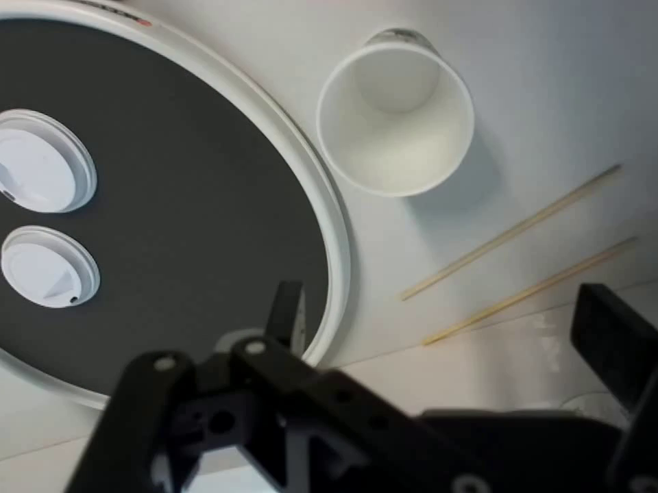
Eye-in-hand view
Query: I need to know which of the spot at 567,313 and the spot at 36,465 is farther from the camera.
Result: The spot at 36,465.
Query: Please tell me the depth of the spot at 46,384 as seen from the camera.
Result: About 59.4 centimetres.
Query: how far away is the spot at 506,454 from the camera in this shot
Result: About 8.5 centimetres.
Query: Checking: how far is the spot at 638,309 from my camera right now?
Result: About 43.0 centimetres.
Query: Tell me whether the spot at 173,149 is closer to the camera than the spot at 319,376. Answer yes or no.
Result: No.
